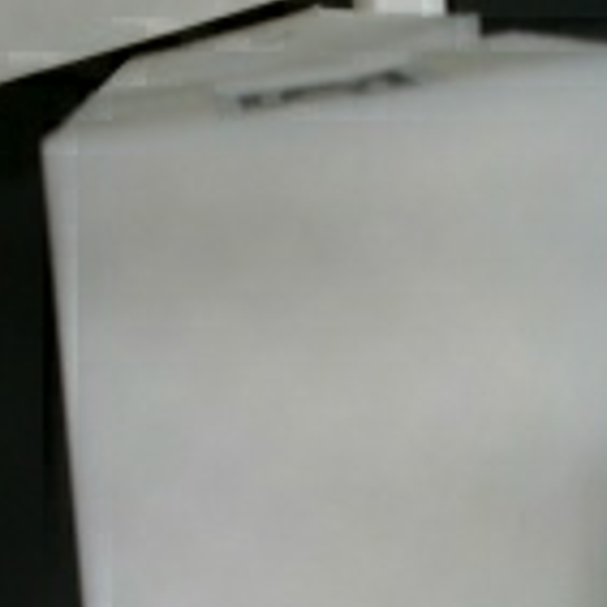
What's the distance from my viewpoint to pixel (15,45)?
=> Its depth is about 183 millimetres.
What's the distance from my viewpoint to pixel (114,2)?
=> Its depth is about 186 millimetres.
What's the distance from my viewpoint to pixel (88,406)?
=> Its depth is about 71 millimetres.
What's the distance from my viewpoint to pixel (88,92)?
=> Its depth is about 215 millimetres.
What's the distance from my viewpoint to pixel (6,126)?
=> Its depth is about 213 millimetres.
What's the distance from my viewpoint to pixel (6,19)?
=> Its depth is about 181 millimetres.
